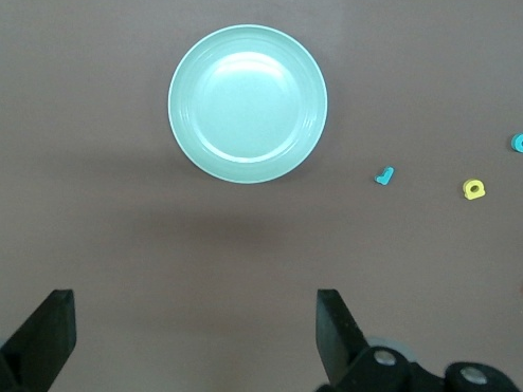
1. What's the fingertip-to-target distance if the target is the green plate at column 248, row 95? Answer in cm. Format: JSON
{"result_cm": 38.5}
